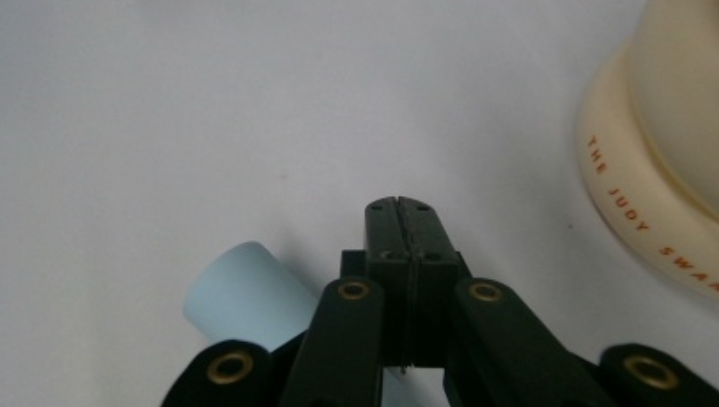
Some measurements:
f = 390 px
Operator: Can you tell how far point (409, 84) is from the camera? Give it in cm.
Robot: 15.9 cm.
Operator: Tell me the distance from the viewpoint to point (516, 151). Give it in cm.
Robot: 14.3 cm.
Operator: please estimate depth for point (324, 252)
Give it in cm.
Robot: 13.6 cm.
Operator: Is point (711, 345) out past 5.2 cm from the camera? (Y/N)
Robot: Y.
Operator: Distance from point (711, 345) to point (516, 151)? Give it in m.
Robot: 0.082 m.
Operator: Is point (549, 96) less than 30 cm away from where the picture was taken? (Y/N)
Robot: Y.
